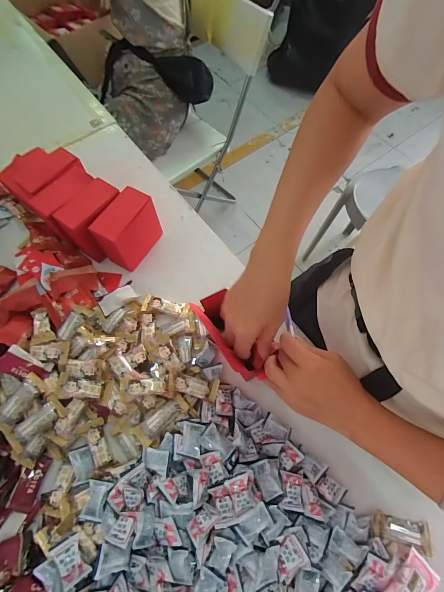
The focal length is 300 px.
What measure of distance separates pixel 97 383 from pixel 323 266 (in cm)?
36.3

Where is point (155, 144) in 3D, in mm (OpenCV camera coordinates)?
(-221, -507, 1009)

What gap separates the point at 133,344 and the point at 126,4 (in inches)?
37.59

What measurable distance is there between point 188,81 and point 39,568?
113.3 centimetres

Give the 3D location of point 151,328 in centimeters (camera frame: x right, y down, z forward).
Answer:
(-11.5, 5.3, 49.3)

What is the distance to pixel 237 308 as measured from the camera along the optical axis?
326 mm

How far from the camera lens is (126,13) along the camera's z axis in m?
0.847

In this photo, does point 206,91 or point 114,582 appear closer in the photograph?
point 114,582

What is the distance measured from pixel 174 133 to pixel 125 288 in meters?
0.756

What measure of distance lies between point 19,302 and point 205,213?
113.0 centimetres

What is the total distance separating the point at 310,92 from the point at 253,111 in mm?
411

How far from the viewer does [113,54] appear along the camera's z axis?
93.0cm

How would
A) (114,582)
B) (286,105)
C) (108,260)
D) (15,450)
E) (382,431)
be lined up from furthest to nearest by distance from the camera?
(286,105) > (108,260) > (15,450) > (114,582) > (382,431)

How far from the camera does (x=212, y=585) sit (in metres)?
0.334

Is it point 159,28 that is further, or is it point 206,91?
point 206,91

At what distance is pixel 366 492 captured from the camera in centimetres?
40.2

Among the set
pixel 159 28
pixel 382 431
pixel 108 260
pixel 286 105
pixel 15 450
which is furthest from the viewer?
pixel 286 105

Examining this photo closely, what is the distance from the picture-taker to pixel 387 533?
38.2cm

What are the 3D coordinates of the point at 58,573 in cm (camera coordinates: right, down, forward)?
(-18.5, 31.4, 34.1)

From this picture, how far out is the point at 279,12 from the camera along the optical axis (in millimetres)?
1987

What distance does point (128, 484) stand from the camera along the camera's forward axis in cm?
37.5

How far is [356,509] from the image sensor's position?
39.3 cm

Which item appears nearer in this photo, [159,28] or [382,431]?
[382,431]
